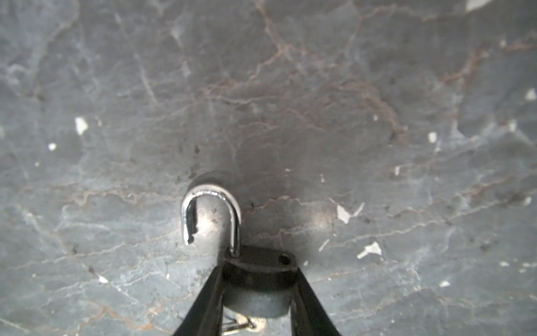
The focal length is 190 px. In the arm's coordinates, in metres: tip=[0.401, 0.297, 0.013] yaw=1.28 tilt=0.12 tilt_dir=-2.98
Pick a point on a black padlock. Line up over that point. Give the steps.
Black padlock: at (258, 304)
Where the gripper would land: (254, 276)
Gap right in the picture ≈ 0.002 m
Gap up in the picture ≈ 0.000 m
Picture right, in the arm's axes = (cos(yaw), sin(yaw)) = (cos(1.28), sin(1.28)) = (0.287, 0.958)
Picture up, in the arm's axes = (-sin(yaw), cos(yaw)) = (-0.958, 0.287)
Move = gap right * picture right + gap up * picture up = 0.002 * (0.287, 0.958) + 0.000 * (-0.958, 0.287) = (0.001, 0.002) m
Target = tip + move = (0.401, 0.297) + (0.001, 0.002) = (0.402, 0.299) m
Length of the move = sqrt(0.001^2 + 0.002^2) = 0.002 m
Lined up to begin with (within 0.02 m)? 0.002 < 0.02, so yes
